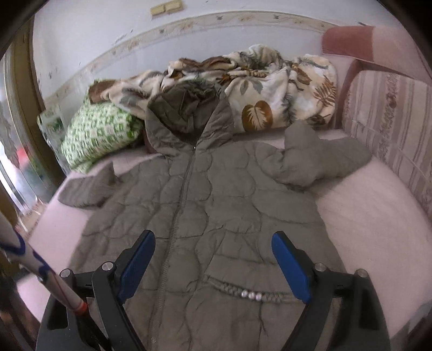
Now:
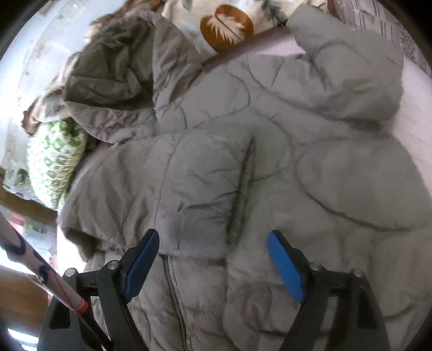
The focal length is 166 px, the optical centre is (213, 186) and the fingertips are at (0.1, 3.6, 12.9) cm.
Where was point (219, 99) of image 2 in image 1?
[233, 159]
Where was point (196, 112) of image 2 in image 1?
[218, 161]
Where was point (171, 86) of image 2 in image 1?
[211, 140]
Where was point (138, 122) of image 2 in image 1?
[182, 150]
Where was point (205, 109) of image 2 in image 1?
[223, 161]
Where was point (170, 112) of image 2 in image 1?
[204, 154]
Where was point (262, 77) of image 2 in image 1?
[259, 156]
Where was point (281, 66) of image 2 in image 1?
[272, 154]
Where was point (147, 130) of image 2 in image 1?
[186, 156]
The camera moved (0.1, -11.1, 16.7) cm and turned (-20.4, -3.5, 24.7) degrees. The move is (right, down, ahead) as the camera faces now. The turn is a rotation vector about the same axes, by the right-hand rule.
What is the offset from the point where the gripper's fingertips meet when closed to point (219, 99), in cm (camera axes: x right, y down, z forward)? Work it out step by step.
In image 1: (233, 159)
Lens distortion: too large to triangulate
Depth by eye ≈ 20.6 cm
Right of the camera ≈ 0.8 cm
Down from the camera ≈ -11.9 cm
Offset = (right, down, depth) - fingertips = (0.8, -11.9, 20.6) - (0.1, 3.6, 12.9) = (0.7, -15.5, 7.7) cm
Between the fingers? no
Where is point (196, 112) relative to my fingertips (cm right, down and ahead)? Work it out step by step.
In image 1: (218, 161)
Lens distortion: too large to triangulate
Depth by eye ≈ 22.0 cm
Right of the camera ≈ -2.4 cm
Down from the camera ≈ -10.5 cm
Offset = (right, down, depth) - fingertips = (-2.4, -10.5, 22.0) - (0.1, 3.6, 12.9) = (-2.5, -14.1, 9.1) cm
Between the fingers? no
